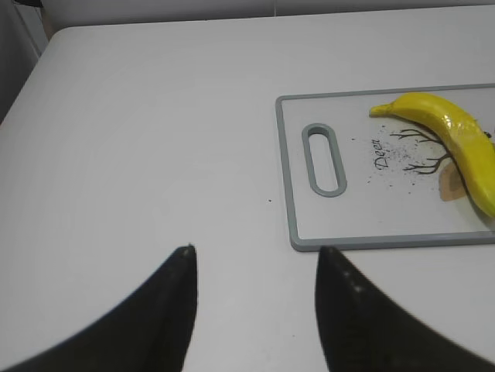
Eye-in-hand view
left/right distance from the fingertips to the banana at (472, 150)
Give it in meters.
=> Looks like 0.226 m to the right.
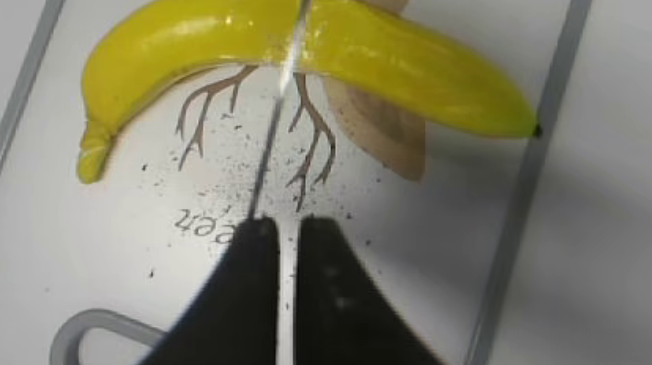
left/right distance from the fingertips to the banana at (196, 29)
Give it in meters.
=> Looks like 0.033 m to the left.
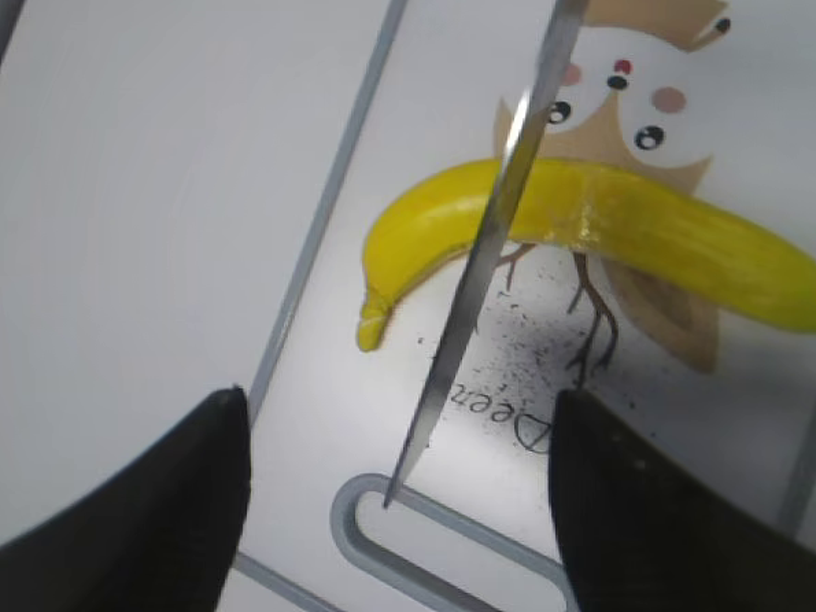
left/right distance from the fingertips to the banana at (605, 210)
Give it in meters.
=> Looks like 0.079 m to the right.
